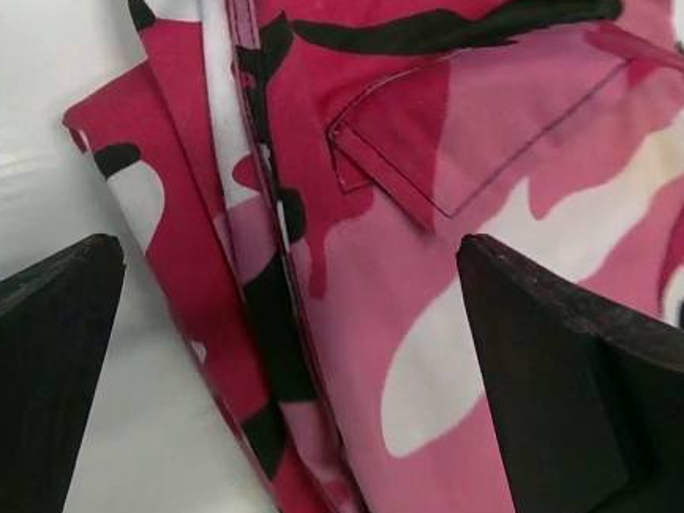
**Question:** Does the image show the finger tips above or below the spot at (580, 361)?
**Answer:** Above.

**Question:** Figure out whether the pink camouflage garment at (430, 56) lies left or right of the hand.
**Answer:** Right.

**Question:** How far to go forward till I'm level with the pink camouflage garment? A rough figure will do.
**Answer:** Approximately 9 cm.

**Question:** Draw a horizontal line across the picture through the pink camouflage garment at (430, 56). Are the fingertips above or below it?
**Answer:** Below.

